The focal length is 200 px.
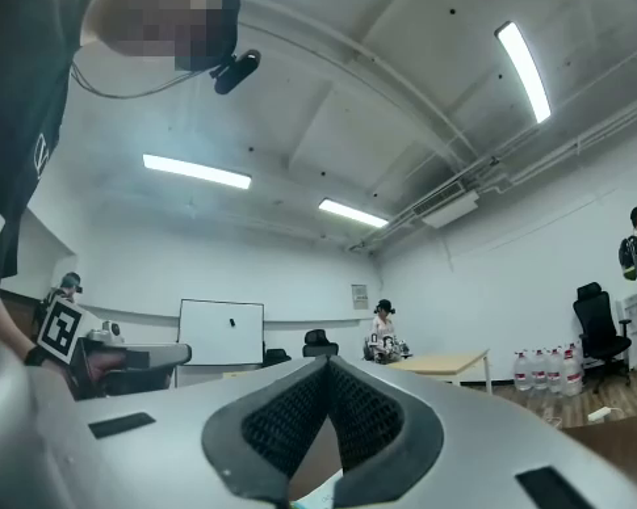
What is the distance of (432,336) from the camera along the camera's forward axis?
3221 mm

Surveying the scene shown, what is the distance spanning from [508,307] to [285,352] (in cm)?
368.9

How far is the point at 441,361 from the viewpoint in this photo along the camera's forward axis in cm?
174.4

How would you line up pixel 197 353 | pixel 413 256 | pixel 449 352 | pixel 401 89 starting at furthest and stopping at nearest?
pixel 413 256, pixel 449 352, pixel 197 353, pixel 401 89

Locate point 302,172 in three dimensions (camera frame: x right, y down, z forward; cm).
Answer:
(-24.7, -125.0, 291.1)

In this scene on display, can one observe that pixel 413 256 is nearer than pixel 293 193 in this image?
No

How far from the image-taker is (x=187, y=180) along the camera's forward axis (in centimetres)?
272.2

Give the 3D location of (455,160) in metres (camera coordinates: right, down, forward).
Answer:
(2.077, -1.474, 2.512)

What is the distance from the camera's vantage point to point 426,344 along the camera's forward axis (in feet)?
10.85

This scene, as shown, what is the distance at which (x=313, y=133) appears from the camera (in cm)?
234.1

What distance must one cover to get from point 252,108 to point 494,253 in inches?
156.66

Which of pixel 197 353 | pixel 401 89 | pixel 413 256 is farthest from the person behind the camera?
pixel 413 256

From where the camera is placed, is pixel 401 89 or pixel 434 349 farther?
pixel 434 349

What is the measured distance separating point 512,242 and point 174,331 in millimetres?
5254

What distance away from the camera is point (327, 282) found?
4.00 meters

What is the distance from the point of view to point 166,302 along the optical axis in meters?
2.53

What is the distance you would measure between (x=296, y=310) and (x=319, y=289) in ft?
2.14

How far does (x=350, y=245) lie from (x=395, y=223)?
1.13 metres

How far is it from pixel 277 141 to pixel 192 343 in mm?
2971

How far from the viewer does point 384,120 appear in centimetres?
218.9

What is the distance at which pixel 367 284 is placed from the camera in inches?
176.82

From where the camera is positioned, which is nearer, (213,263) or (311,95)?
(311,95)

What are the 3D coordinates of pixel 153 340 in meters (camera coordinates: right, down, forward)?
(-2.387, 1.198, 2.255)
